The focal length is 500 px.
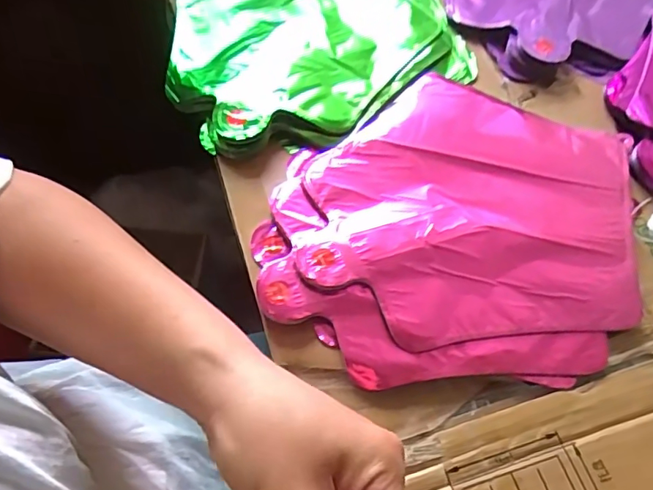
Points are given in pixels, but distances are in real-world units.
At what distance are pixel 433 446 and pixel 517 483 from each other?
2.04 inches

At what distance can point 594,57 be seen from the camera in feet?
1.554

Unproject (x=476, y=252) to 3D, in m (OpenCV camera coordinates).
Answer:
(0.104, 0.007, 0.351)

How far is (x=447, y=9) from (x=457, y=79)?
0.289 ft

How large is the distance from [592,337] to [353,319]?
15.6 cm

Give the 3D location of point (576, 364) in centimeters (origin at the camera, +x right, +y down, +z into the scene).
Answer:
(16.0, 7.8, 31.9)

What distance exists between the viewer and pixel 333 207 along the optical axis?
36.5cm

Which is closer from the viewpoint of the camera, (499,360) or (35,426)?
(35,426)

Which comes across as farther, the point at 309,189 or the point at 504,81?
the point at 504,81

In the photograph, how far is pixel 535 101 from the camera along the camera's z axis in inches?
17.66

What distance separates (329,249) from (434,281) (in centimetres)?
7.4

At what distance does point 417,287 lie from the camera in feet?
1.097

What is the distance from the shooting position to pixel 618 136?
1.374ft

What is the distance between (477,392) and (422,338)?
0.160 ft

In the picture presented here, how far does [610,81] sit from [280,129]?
11.32 inches

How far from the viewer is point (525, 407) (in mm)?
307

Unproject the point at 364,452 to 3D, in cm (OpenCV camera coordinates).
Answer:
(1.5, 8.5, 19.7)

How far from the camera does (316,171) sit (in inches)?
15.10

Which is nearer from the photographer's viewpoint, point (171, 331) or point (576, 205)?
point (171, 331)

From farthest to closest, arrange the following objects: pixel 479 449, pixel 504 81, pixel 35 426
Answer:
pixel 504 81, pixel 479 449, pixel 35 426

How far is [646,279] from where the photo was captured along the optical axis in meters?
0.356

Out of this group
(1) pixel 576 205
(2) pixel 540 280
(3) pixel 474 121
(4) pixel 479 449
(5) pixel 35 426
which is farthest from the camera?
(3) pixel 474 121

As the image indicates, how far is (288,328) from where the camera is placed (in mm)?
329
